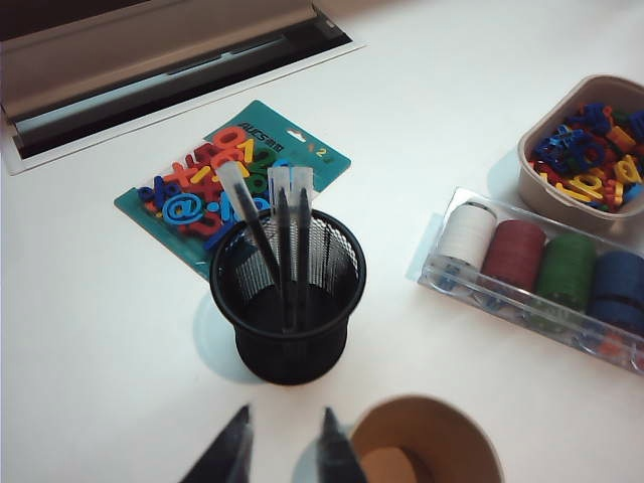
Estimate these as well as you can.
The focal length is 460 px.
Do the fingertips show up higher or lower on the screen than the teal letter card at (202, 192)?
Lower.

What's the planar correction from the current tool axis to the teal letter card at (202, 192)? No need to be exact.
Left: 106 mm, down: 76 mm.

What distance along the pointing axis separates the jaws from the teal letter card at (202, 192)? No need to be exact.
About 306 mm.

